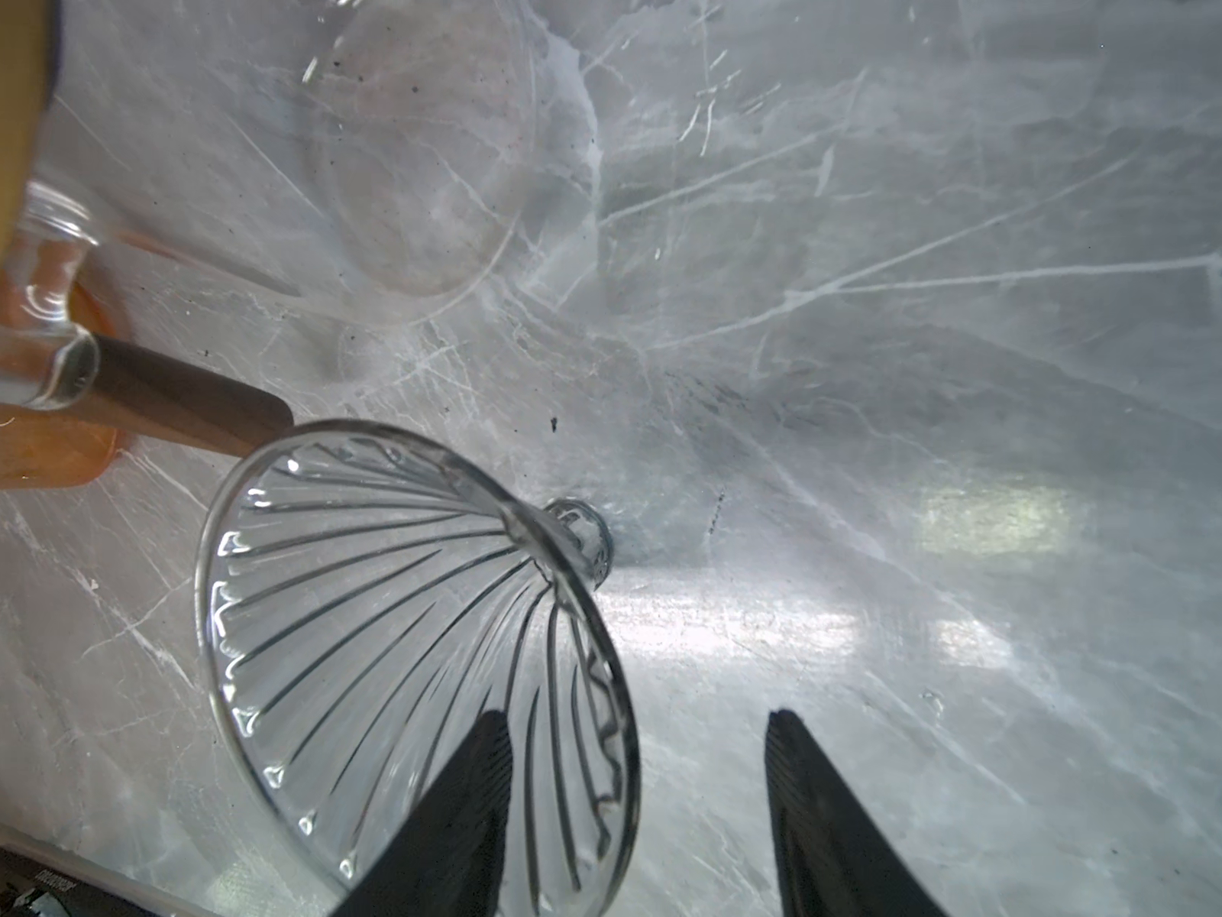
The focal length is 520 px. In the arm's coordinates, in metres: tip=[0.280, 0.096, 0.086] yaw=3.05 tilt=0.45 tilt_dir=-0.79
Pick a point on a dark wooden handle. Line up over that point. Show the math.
Dark wooden handle: at (153, 396)
Spot straight below the gripper: (723, 570)
Error right in the picture ≈ -0.132 m
Error up in the picture ≈ 0.054 m
Picture right, in the arm's axes = (cos(yaw), sin(yaw)) = (cos(3.05), sin(3.05)) = (-0.996, 0.091)
Picture up, in the arm's axes = (-sin(yaw), cos(yaw)) = (-0.091, -0.996)
Move = error right × picture right + error up × picture up = -0.132 × (-0.996, 0.091) + 0.054 × (-0.091, -0.996) = (0.127, -0.066) m
New position = tip + move = (0.280, 0.096) + (0.127, -0.066) = (0.407, 0.030) m
Distance to move = √(0.127² + (-0.066)²) = 0.143 m
Lined up before the move (within 0.02 m)? 0.143 ≥ 0.02, so no
